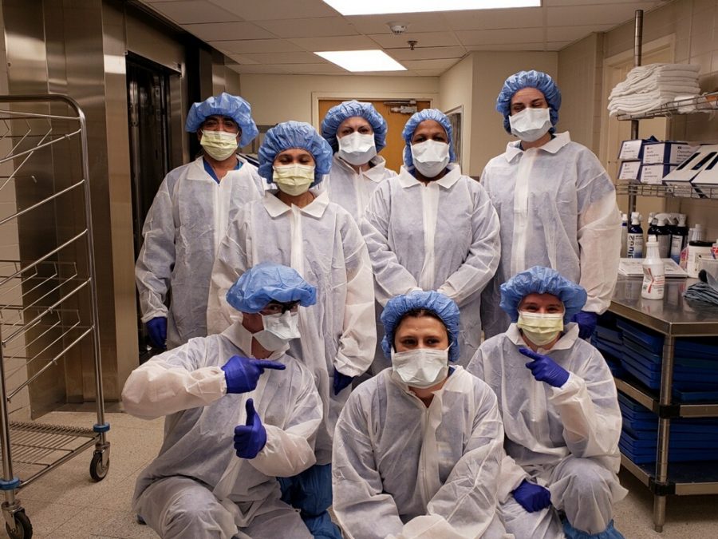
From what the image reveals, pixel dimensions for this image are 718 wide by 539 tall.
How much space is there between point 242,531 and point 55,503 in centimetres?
116

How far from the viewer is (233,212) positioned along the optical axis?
2480 mm

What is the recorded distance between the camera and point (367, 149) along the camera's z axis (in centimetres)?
254

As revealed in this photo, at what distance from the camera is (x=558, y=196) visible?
2322mm

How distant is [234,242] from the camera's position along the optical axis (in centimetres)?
207

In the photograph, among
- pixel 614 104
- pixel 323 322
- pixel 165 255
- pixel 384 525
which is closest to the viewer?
pixel 384 525

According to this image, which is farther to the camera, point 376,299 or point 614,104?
point 614,104

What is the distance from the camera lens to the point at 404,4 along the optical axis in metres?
3.62

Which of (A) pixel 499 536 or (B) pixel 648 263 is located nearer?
(A) pixel 499 536

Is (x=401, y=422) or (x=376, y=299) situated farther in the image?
(x=376, y=299)

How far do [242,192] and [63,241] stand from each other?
143 cm

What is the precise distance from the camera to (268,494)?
1789 millimetres

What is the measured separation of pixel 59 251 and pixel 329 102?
12.2 ft

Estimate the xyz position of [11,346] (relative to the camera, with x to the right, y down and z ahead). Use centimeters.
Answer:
(-164, 37, 305)

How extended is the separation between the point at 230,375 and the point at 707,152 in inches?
89.2

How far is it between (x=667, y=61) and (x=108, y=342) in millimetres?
3411

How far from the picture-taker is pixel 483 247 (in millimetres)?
2293

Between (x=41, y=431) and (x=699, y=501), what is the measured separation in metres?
2.66

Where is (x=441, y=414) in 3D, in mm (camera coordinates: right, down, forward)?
(206, 361, 1617)

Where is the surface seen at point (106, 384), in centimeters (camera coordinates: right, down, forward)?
(-136, 62, 348)

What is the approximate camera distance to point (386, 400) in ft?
5.39

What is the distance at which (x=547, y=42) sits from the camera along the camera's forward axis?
4.56 metres

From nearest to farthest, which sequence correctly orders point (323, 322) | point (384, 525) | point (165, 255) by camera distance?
point (384, 525) → point (323, 322) → point (165, 255)
